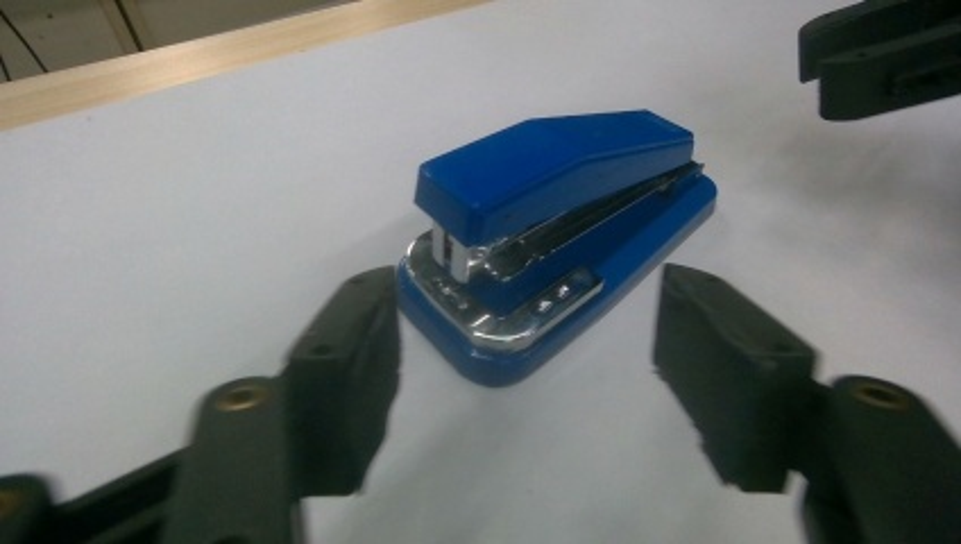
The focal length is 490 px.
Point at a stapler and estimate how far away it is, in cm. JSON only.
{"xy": [563, 202], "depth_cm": 13.9}
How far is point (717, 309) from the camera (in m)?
0.08
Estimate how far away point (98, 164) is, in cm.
20.6
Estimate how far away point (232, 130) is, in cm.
22.6
